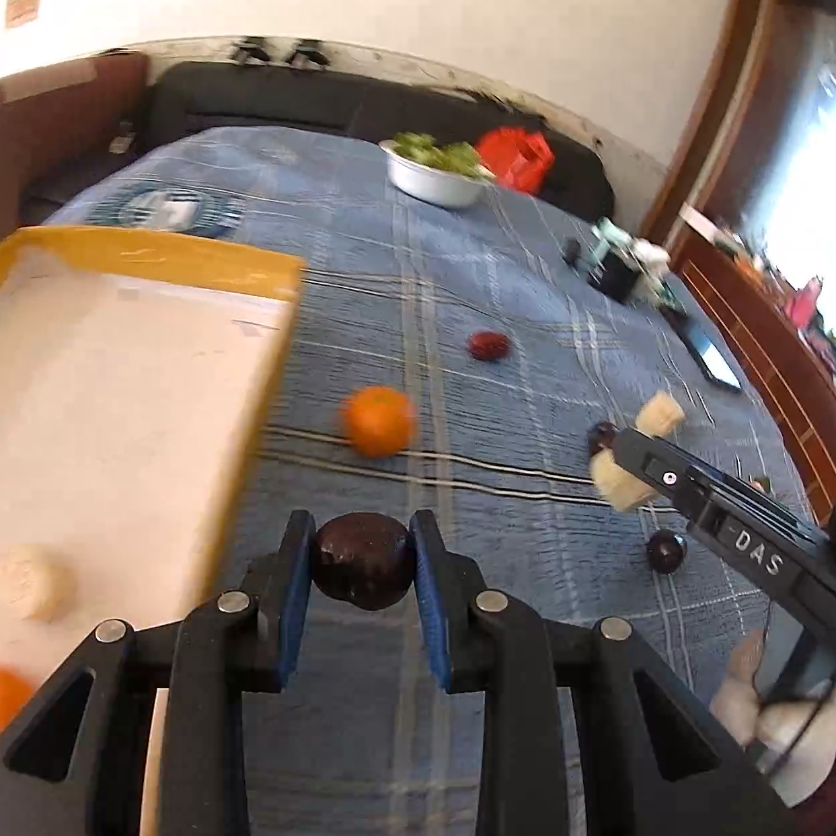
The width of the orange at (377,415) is 0.034m.
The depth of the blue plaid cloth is 0.115m.
